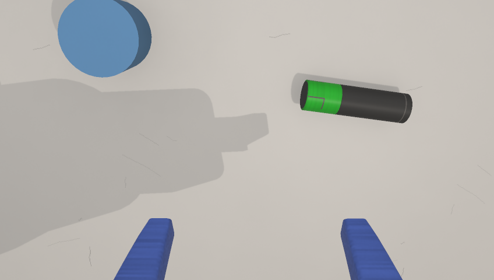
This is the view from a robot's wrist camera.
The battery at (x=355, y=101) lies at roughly 16.8 cm from the camera.
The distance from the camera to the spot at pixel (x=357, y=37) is 17.3 cm.
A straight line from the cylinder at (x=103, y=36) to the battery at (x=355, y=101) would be 11.0 cm long.
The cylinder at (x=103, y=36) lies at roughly 14.3 cm from the camera.
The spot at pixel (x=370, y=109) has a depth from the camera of 17.0 cm.
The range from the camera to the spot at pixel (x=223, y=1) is 16.6 cm.
